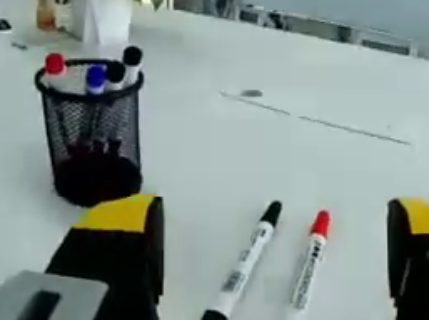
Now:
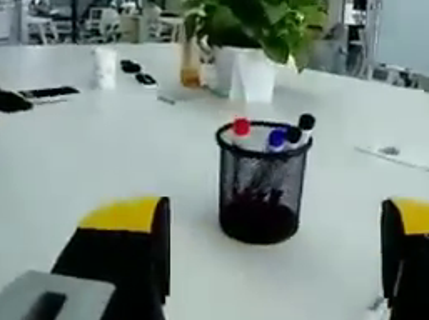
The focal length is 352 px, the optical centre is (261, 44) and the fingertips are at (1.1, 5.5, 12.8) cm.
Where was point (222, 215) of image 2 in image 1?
[56, 172]
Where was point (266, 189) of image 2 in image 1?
[101, 139]
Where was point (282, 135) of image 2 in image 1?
[102, 73]
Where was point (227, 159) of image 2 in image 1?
[49, 105]
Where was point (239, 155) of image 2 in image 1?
[58, 100]
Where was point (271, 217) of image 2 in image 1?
[111, 172]
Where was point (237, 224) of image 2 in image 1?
[72, 183]
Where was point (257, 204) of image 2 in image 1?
[96, 157]
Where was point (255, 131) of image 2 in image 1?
[74, 70]
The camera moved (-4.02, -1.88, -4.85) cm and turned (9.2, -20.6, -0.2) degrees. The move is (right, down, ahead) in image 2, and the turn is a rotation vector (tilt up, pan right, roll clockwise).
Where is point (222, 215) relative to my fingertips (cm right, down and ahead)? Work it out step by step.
In image 1: (56, 172)
Lens distortion: too large to triangulate
Depth by eye ≈ 30.8 cm
Right of the camera ≈ -3.8 cm
Down from the camera ≈ 16.5 cm
Offset = (right, down, depth) - fingertips = (-3.8, 16.5, 30.8) - (1.1, 5.5, 12.8) = (-4.9, 11.0, 18.0) cm
Is that point where the fingertips would close? no
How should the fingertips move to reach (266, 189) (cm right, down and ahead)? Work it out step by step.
In image 1: (101, 139)
Lens distortion: too large to triangulate
Depth by eye ≈ 28.5 cm
Right of the camera ≈ 0.4 cm
Down from the camera ≈ 12.5 cm
Offset = (right, down, depth) - fingertips = (0.4, 12.5, 28.5) - (1.1, 5.5, 12.8) = (-0.7, 7.0, 15.7) cm
Is that point where the fingertips would close? no
